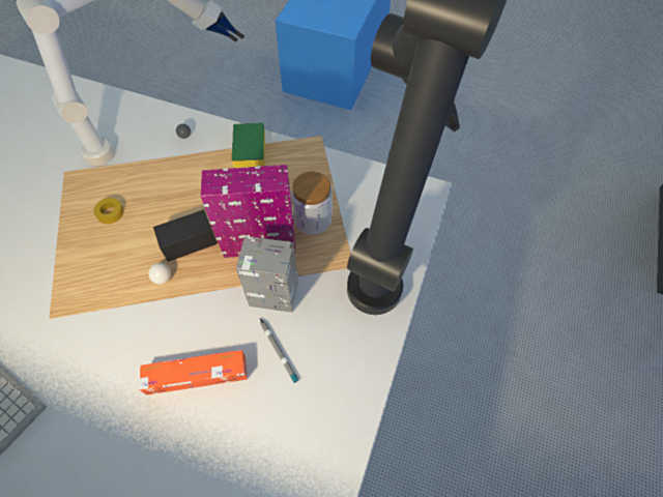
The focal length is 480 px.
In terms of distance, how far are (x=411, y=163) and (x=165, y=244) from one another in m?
0.55

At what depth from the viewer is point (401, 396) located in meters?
1.50

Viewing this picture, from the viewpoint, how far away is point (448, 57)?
0.56m

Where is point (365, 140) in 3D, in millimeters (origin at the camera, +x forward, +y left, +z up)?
(2029, -142, 456)

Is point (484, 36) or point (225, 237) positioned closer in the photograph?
point (484, 36)

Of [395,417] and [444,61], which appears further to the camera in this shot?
[395,417]

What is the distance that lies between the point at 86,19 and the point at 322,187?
7.079 feet

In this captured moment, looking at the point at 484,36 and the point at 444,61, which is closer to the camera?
the point at 484,36

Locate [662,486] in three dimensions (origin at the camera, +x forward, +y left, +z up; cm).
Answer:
(138.0, -94.9, -68.2)

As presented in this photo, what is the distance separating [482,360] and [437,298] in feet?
0.82

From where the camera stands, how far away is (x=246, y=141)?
114.6 centimetres

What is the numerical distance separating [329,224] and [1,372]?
2.250ft

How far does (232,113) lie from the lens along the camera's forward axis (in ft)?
6.89

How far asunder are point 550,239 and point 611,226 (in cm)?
25.4

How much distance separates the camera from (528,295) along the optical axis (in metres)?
1.68

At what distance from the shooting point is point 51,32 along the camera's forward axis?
86.9 cm

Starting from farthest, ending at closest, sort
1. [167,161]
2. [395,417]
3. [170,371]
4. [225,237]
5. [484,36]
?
[395,417], [167,161], [225,237], [170,371], [484,36]

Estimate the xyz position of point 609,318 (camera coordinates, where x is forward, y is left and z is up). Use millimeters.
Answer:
(1636, -945, -238)

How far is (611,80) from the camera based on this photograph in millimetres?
2227

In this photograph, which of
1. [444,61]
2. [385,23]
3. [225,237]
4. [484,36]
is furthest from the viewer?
[225,237]

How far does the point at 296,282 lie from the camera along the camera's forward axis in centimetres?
96.6

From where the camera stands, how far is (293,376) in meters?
0.89

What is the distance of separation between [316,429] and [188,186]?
61.3cm
